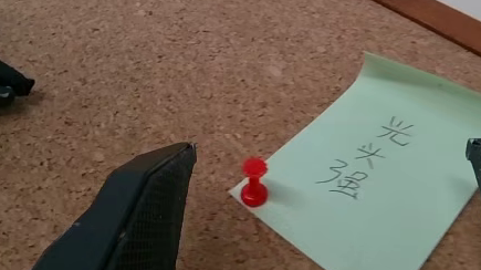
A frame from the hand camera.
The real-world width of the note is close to 1.9 inches.
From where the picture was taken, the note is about 4.7 inches away.
